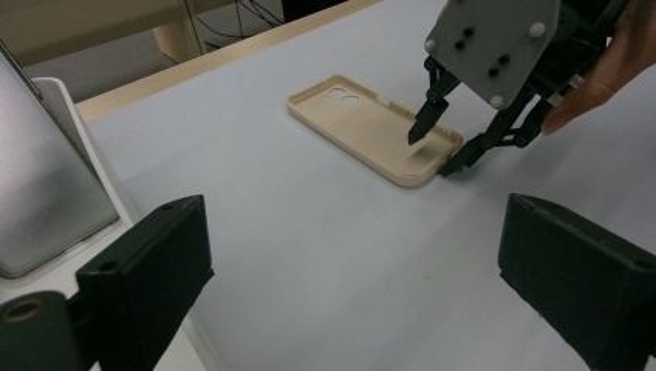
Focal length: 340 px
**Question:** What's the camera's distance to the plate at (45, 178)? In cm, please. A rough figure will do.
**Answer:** 21 centimeters.

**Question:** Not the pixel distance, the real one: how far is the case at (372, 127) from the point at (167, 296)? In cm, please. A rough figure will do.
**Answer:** 28 centimeters.

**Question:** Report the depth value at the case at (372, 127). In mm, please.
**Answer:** 326 millimeters.

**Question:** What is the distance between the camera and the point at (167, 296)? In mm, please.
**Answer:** 73 millimeters.

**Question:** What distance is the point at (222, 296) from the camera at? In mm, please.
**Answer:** 212 millimeters.

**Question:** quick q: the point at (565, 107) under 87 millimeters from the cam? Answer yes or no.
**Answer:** No.

